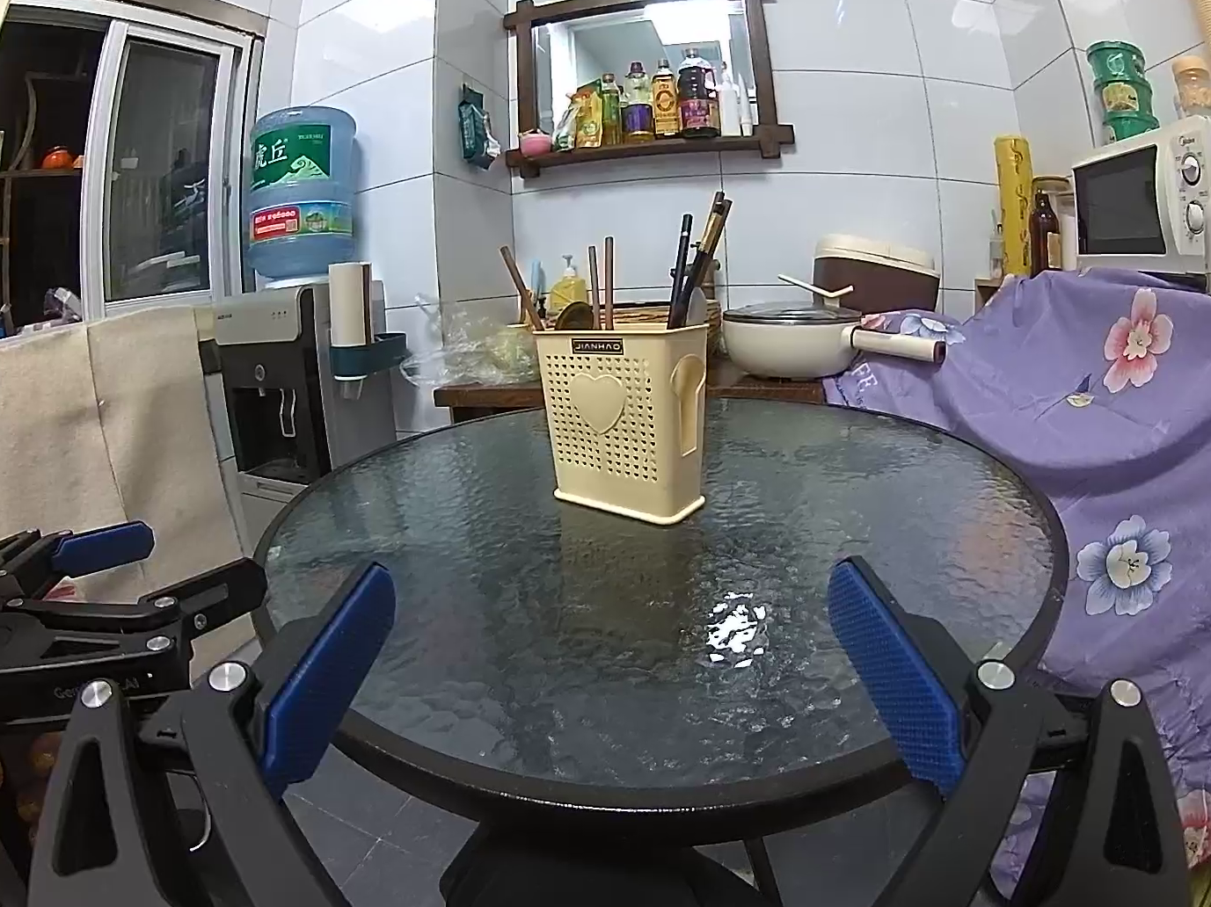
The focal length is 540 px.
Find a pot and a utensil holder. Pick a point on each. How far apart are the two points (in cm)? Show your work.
Pot: pixel (776, 339), depth: about 94.0 cm
Utensil holder: pixel (625, 395), depth: about 42.3 cm
Gap in the image plane: about 31.0 cm
Depth gap = 94.0 - 42.3 = 51.7 cm
Distance = sqrt(gap in the image plane^2 + depth gap^2) = sqrt(31.0^2 + 51.7^2) = 60.3 cm
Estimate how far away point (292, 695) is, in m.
0.07
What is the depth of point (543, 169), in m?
1.43
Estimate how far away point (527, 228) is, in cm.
148.2
